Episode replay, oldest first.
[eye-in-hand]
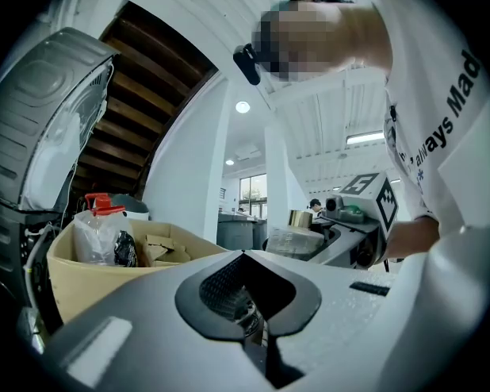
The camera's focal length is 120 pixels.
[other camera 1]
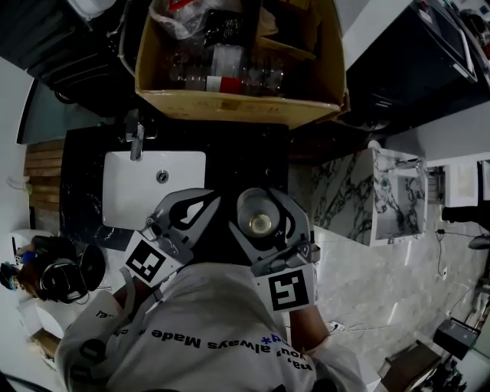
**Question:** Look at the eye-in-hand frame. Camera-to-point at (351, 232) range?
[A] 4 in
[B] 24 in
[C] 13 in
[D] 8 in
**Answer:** [A] 4 in

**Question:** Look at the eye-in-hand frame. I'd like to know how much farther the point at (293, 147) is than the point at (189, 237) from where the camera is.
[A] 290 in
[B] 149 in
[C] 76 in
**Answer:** [C] 76 in

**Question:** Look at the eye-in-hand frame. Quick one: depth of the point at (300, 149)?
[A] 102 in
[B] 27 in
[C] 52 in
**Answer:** [A] 102 in

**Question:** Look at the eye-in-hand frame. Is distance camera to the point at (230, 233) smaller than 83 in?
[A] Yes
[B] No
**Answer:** [A] Yes

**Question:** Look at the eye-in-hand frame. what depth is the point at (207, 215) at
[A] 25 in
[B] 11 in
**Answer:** [A] 25 in

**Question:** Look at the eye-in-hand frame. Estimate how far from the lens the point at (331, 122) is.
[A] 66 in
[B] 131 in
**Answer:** [A] 66 in

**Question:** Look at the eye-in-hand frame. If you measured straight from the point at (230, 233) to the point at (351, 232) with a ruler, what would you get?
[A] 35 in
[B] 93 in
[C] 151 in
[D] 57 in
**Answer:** [A] 35 in

